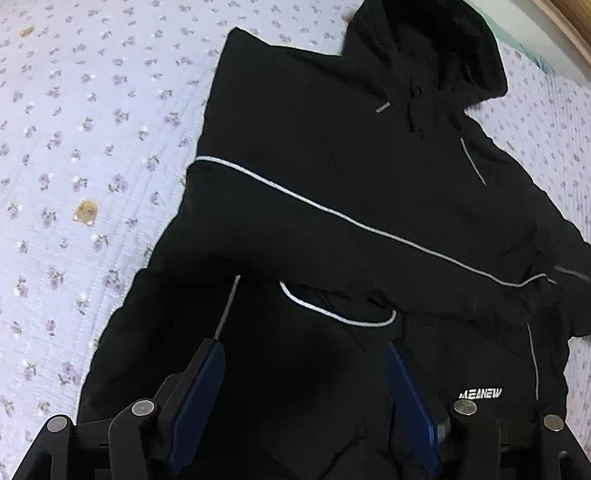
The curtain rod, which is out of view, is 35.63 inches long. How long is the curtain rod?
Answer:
The curtain rod is 35.63 inches long.
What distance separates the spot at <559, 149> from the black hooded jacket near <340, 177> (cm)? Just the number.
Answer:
57.0
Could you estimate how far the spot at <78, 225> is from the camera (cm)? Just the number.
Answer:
21.5
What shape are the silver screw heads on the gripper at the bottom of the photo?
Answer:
Round
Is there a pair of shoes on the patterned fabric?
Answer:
No, there are no shoes on the patterned fabric.
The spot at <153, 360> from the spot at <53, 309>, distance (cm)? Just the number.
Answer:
9.7
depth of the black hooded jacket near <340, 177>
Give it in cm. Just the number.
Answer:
29.3
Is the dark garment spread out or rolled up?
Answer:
It is spread out, with parts of it folded over.
